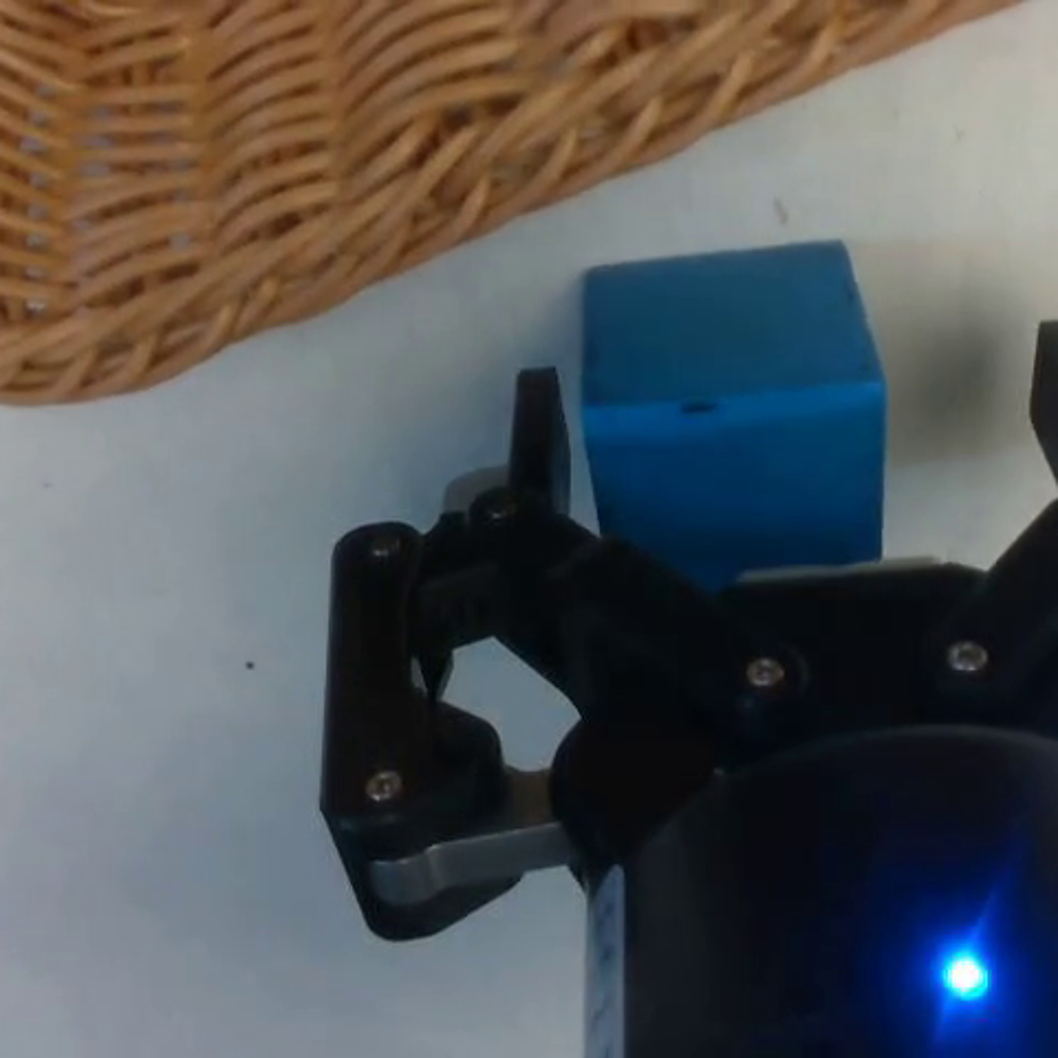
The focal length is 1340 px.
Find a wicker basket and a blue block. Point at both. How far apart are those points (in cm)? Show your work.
Wicker basket: at (150, 181), depth ≈ 20.6 cm
Blue block: at (732, 375), depth ≈ 21.8 cm
Offset across the image ≈ 9.4 cm
Depth offset = 21.8 - 20.6 = 1.2 cm
Straight-line distance = √(offset across the image² + depth offset²) = √(9.4² + 1.2²) = 9.5 cm
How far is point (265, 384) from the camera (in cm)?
27.5
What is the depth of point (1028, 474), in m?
0.289
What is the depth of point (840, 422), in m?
0.213
